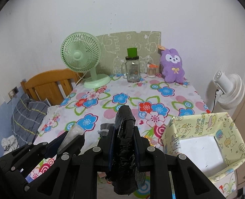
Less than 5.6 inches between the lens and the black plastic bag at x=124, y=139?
yes
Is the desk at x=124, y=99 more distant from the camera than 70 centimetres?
no
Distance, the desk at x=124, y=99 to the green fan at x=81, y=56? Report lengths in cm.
roughly 27.8 centimetres
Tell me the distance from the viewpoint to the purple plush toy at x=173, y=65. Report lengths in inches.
It's about 19.2 inches away.
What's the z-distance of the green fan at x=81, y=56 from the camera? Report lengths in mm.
415 millimetres or so.
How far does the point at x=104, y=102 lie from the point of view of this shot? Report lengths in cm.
I'd estimate 44.3 centimetres.
